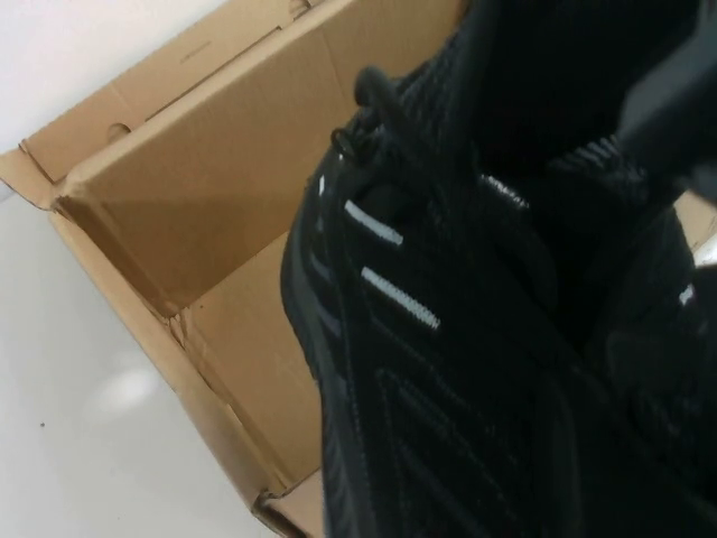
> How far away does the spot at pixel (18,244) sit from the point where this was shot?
The camera sees the spot at pixel (18,244) at a depth of 54.2 centimeters.
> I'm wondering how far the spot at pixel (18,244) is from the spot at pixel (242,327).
The spot at pixel (242,327) and the spot at pixel (18,244) are 22.4 centimeters apart.
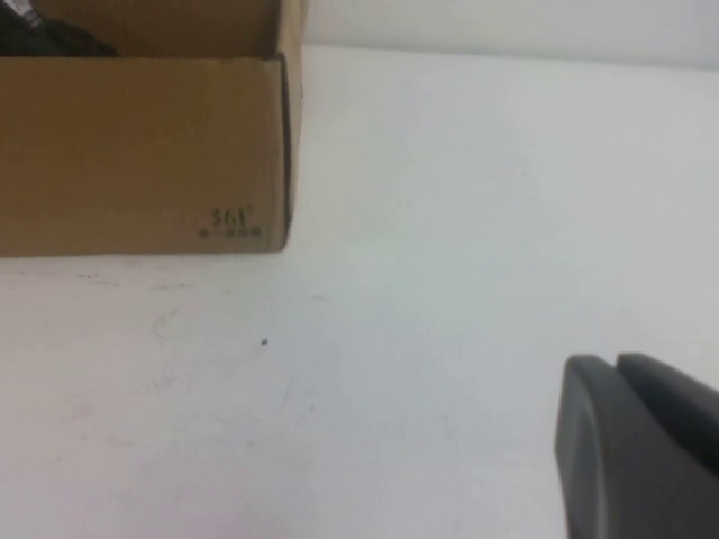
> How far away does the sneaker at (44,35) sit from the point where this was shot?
The camera sees the sneaker at (44,35) at a depth of 46.7 centimeters.
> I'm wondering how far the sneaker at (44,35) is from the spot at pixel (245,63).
The spot at pixel (245,63) and the sneaker at (44,35) are 21.1 centimeters apart.
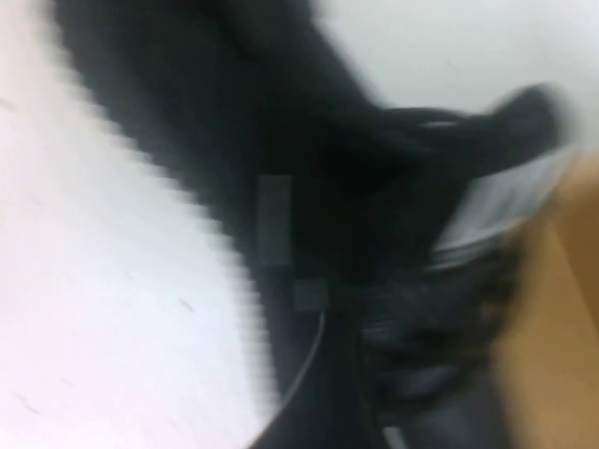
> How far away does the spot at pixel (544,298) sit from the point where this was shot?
The camera sees the spot at pixel (544,298) at a depth of 54.9 centimeters.
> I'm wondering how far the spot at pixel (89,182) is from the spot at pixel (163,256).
The spot at pixel (163,256) and the spot at pixel (89,182) are 8.1 centimeters apart.
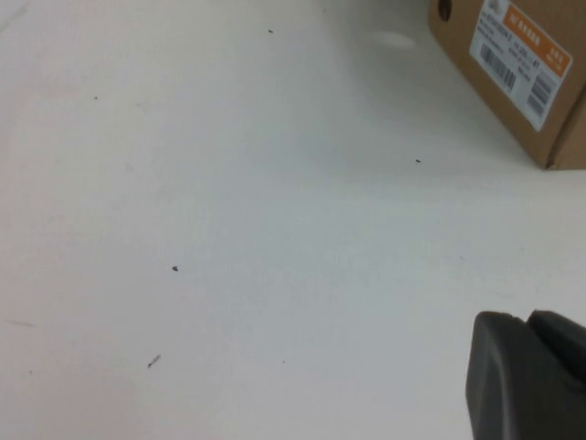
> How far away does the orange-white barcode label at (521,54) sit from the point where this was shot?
The camera sees the orange-white barcode label at (521,54) at a depth of 37.5 centimeters.
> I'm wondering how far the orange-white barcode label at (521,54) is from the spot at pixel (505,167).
The spot at pixel (505,167) and the orange-white barcode label at (521,54) are 7.3 centimeters apart.
